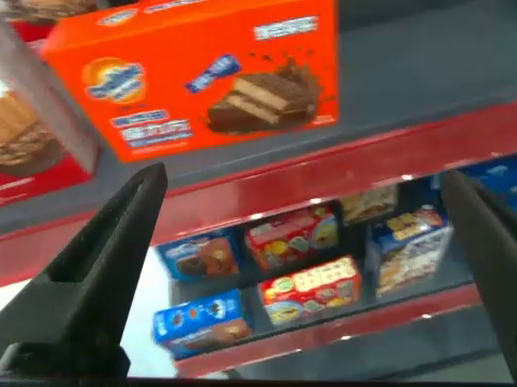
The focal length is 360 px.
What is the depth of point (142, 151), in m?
0.242
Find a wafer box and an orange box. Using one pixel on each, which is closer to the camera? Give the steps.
Wafer box: pixel (14, 149), depth ~ 21.6 cm
Orange box: pixel (193, 75), depth ~ 19.6 cm
Compare the depths: 19.6 < 21.6
Closer to the camera: orange box
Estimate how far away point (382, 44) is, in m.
0.309
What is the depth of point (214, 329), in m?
0.521
